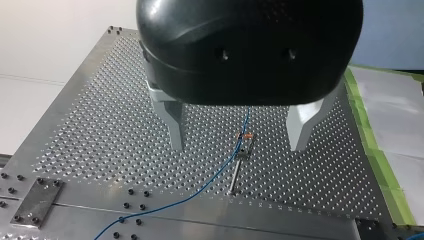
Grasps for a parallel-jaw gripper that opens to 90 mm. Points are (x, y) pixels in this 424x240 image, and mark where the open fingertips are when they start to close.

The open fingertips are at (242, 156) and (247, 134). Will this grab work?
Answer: Yes

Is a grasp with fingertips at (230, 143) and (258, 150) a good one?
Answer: Yes

